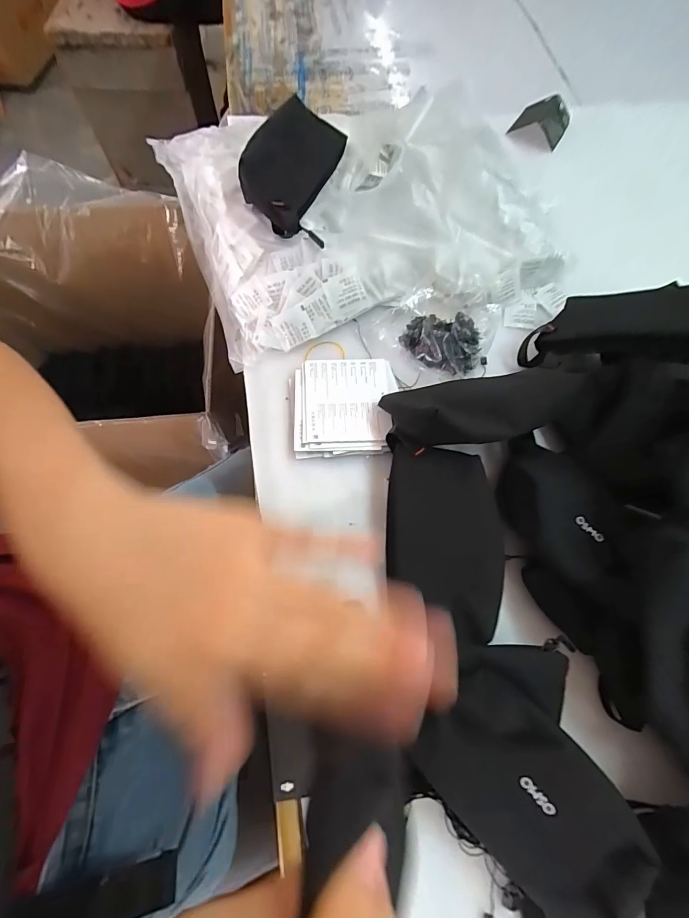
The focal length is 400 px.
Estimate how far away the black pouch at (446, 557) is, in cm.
36.7
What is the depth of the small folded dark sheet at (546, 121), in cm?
65.2
